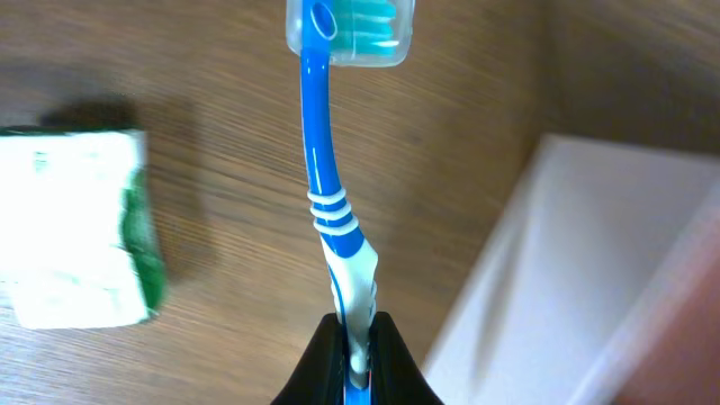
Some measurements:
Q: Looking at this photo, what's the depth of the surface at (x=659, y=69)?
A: 0.190 m
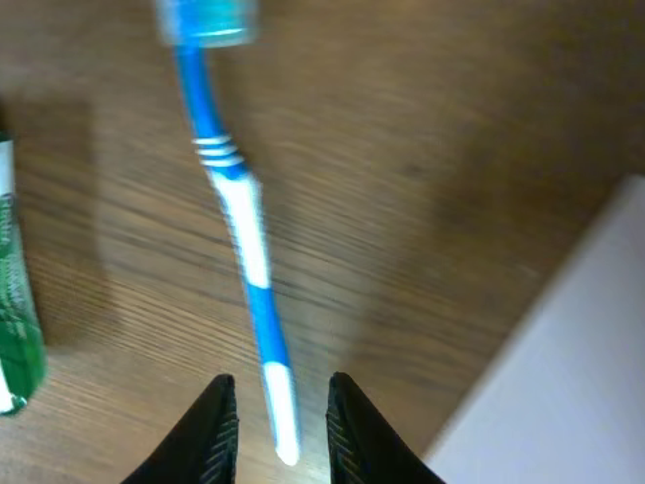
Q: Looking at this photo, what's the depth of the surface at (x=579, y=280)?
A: 0.160 m
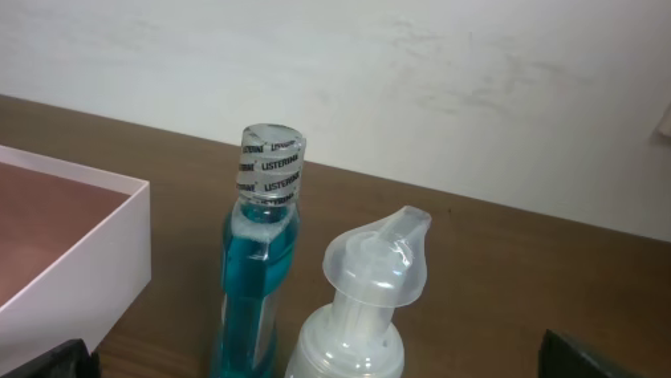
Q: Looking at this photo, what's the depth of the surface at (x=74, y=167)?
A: 0.306 m
